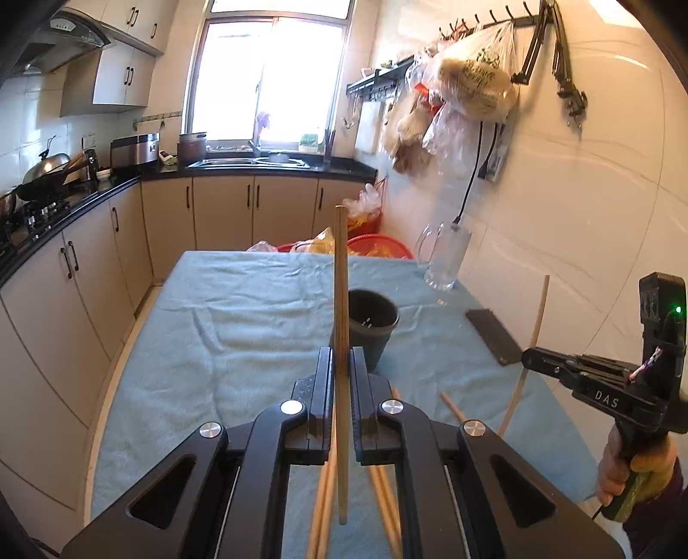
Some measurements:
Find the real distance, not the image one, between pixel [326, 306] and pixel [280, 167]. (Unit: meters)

~1.18 m

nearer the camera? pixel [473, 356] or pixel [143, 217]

Pixel [473, 356], by the look of it.

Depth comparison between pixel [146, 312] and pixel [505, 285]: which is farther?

Farther: pixel [146, 312]

